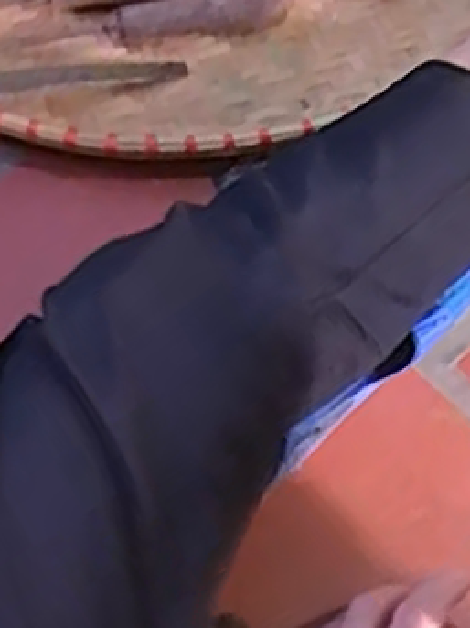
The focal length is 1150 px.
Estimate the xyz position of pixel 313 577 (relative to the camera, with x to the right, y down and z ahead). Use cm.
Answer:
(3.8, 12.8, 56.1)

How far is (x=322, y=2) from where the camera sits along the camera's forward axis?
2.300 feet

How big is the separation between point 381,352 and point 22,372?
0.555 feet

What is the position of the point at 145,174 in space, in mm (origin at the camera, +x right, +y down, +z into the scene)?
(-50, -78, 637)

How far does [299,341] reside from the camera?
1.642ft

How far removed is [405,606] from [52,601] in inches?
5.66

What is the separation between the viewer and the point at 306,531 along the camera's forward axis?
22.27 inches

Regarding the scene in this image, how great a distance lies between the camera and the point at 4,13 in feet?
2.28

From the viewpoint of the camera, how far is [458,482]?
0.58 metres

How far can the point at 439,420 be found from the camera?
0.59 metres

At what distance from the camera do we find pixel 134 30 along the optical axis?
685mm

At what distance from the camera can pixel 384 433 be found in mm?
584

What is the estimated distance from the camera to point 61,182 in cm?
64.2

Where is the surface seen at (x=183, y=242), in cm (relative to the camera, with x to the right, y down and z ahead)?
(-2.2, -3.1, 49.8)
